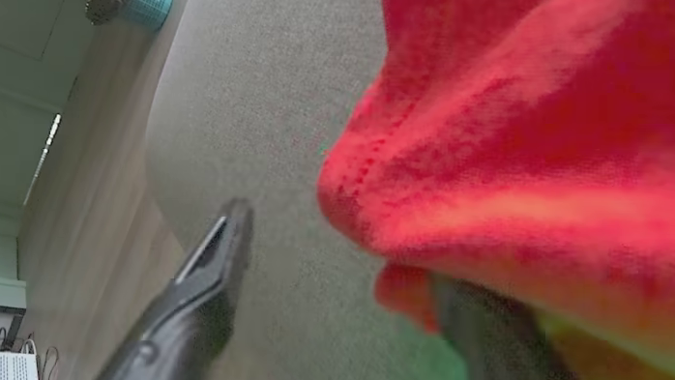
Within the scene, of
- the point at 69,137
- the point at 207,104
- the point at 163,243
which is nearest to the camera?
the point at 207,104

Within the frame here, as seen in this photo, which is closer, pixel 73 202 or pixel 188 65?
pixel 188 65

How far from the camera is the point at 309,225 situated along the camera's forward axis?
156 millimetres

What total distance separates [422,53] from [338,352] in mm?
87

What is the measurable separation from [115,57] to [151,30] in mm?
480

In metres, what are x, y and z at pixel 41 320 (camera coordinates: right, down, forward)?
(-1.180, 0.520, 1.881)

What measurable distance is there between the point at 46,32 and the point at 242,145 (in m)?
2.969

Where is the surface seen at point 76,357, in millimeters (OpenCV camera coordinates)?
(-791, 507, 1441)

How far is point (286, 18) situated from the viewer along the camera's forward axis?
18.9cm

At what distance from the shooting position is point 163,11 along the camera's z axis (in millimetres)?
1752

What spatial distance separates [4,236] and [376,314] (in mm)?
3176

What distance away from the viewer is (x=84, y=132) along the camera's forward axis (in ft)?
7.425

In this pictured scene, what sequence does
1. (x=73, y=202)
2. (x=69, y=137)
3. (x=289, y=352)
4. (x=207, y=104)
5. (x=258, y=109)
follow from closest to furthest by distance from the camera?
(x=289, y=352), (x=258, y=109), (x=207, y=104), (x=73, y=202), (x=69, y=137)

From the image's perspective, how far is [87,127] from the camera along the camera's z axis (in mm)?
2220

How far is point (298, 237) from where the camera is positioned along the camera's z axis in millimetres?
162

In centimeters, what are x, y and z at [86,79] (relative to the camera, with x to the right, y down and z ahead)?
(-141.5, -62.2, 262.7)

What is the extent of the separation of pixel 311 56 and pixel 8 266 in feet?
9.437

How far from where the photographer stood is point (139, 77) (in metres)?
1.785

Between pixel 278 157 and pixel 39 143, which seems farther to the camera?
pixel 39 143

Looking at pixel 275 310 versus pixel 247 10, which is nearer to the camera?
pixel 275 310

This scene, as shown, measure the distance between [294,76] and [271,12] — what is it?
0.145ft

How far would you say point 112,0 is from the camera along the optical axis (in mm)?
1621

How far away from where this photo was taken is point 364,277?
0.131 meters
